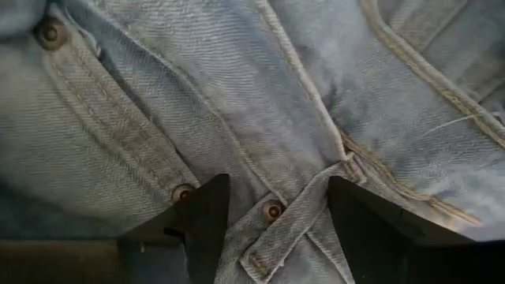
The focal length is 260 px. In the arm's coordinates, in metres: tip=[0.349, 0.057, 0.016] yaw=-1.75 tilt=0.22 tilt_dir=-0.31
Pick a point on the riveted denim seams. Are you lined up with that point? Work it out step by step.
Riveted denim seams: pixel (272, 208)
Going straight down, the gripper lands at: (278, 186)
Gap right in the image ≈ -0.003 m
Gap up in the image ≈ -0.009 m
Image right, in the arm's axes = (cos(yaw), sin(yaw)) = (cos(-1.75), sin(-1.75)) = (-0.178, -0.984)
Image up, in the arm's axes = (-sin(yaw), cos(yaw)) = (0.984, -0.178)
Move = gap right × image right + gap up × image up = -0.003 × (-0.178, -0.984) + (-0.009) × (0.984, -0.178) = (-0.008, 0.005) m
New position = tip + move = (0.349, 0.057) + (-0.008, 0.005) = (0.341, 0.062) m
Distance to move = √((-0.008)² + 0.005²) = 0.009 m
Lined up (within 0.02 m)? 0.009 < 0.02, so yes
